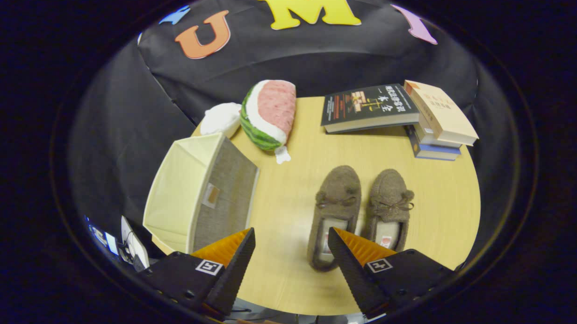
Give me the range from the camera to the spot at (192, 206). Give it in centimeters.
35.7 cm
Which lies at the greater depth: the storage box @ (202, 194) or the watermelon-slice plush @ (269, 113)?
The watermelon-slice plush
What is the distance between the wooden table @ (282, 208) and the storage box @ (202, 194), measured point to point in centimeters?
17.7 cm
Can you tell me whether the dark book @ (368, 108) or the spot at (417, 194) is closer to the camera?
The spot at (417, 194)
